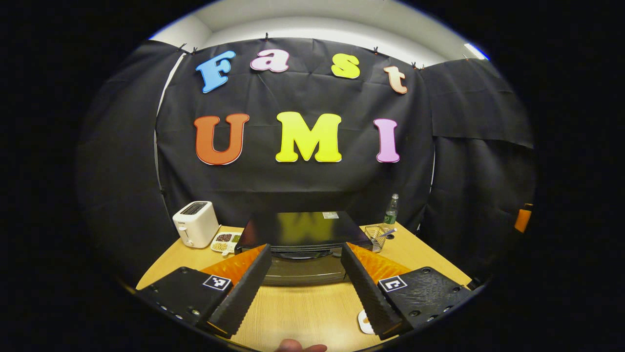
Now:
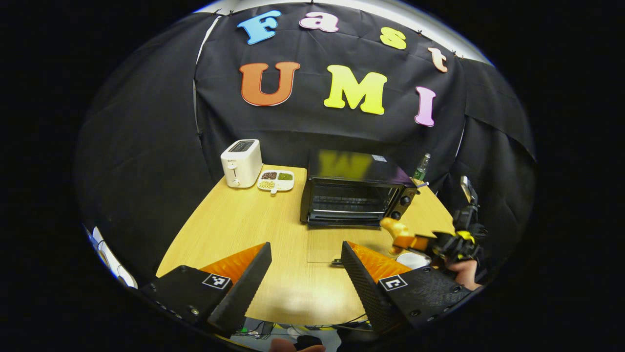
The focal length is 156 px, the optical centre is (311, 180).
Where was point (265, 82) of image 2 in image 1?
[217, 138]
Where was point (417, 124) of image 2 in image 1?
[381, 163]
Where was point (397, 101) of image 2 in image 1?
[354, 142]
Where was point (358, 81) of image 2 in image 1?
[310, 127]
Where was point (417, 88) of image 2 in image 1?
[375, 121]
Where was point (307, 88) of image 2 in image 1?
[258, 142]
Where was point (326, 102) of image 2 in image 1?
[278, 157]
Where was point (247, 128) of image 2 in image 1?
[204, 188]
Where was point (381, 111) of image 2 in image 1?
[337, 158]
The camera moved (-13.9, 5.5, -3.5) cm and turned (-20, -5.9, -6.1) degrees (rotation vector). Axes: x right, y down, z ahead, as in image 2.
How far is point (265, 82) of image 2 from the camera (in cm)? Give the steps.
Match in image 1: (217, 138)
Lens distortion: too large to triangulate
Depth ≈ 60.8 cm
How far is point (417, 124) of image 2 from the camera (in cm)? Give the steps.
Match in image 1: (381, 163)
Lens distortion: too large to triangulate
Depth ≈ 71.0 cm
